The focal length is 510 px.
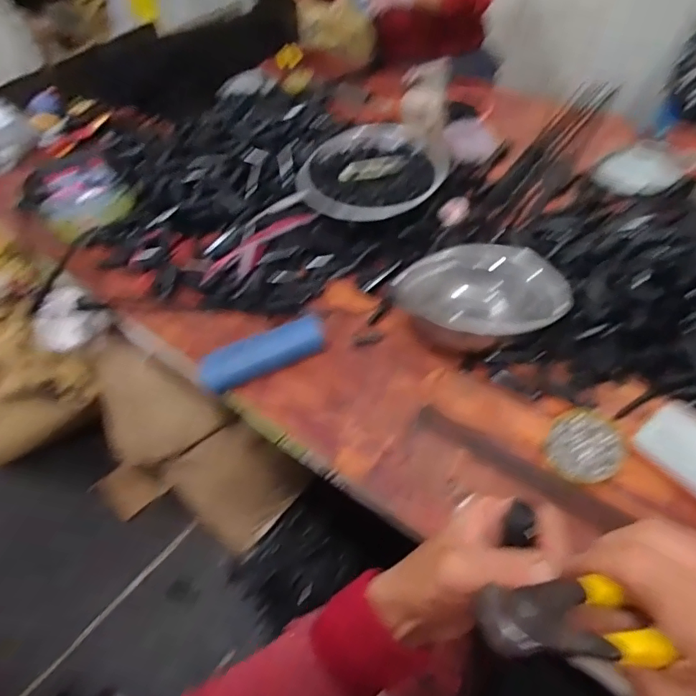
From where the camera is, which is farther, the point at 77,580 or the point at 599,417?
the point at 77,580

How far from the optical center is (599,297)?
641 mm

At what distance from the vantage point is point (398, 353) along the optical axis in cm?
67.0

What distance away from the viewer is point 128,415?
1.20 metres

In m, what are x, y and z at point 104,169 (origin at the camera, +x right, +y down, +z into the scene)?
(-0.455, -0.336, 0.998)

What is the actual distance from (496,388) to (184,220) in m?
0.59

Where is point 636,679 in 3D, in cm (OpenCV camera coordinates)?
(13.0, 14.9, 21.9)

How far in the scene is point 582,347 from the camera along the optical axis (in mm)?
625

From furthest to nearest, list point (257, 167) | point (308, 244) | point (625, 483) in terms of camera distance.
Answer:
1. point (257, 167)
2. point (308, 244)
3. point (625, 483)

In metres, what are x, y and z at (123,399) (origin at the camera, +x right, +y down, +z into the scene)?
(-0.500, 0.115, 1.188)

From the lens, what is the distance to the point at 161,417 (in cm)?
114.5

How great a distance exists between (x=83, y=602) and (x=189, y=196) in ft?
3.32

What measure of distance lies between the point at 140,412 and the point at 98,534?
1.375 feet

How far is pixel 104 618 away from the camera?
4.150 feet

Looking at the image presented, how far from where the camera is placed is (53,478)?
176.3 cm

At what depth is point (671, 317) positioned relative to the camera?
59.9 cm

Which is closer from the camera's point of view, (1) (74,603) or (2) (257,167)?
(2) (257,167)

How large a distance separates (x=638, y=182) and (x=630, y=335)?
0.36 m

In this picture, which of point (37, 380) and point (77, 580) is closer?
point (37, 380)

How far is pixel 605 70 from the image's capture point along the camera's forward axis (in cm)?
161.0

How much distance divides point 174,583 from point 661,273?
130.4cm

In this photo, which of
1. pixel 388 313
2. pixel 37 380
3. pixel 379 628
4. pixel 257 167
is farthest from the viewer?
pixel 37 380

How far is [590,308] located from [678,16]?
4.401 ft
